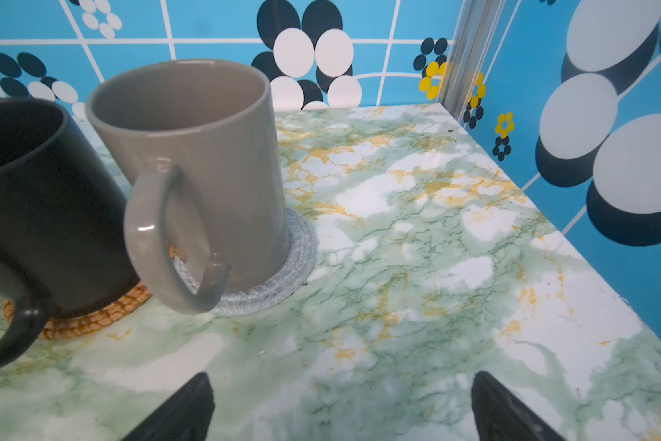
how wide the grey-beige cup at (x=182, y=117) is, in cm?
approximately 7.1 cm

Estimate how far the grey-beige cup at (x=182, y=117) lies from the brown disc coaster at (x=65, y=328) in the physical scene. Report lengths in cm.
approximately 14.6 cm

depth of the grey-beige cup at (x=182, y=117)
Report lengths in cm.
approximately 16.5 cm

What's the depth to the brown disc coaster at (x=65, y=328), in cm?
approximately 16.9 cm

